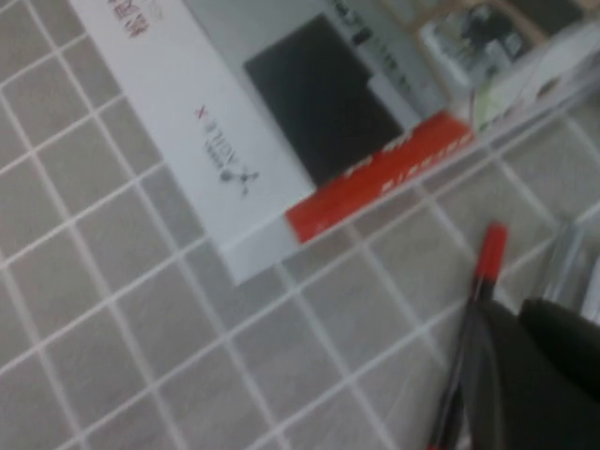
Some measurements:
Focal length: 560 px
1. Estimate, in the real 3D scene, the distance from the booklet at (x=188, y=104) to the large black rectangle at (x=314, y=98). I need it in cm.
about 6.5 cm
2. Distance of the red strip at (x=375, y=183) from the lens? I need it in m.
about 0.270 m
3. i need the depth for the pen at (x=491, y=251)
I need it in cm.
about 26.8 cm
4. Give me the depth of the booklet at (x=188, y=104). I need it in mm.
about 291 mm
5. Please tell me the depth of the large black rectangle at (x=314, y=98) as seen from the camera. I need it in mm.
about 282 mm
